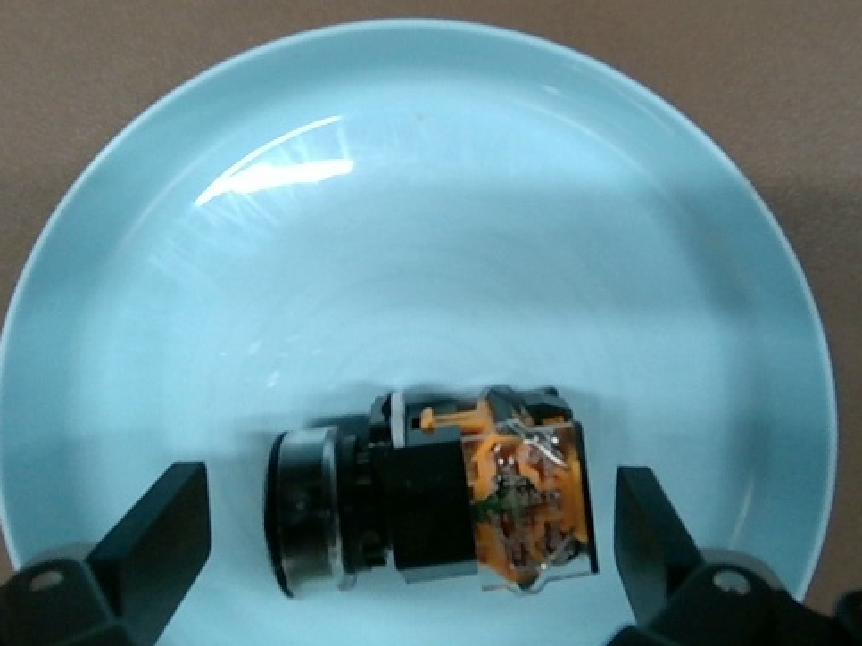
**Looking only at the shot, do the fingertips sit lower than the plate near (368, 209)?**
yes

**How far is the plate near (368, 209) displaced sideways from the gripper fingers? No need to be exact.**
left 0.01 meters

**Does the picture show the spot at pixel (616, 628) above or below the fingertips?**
below

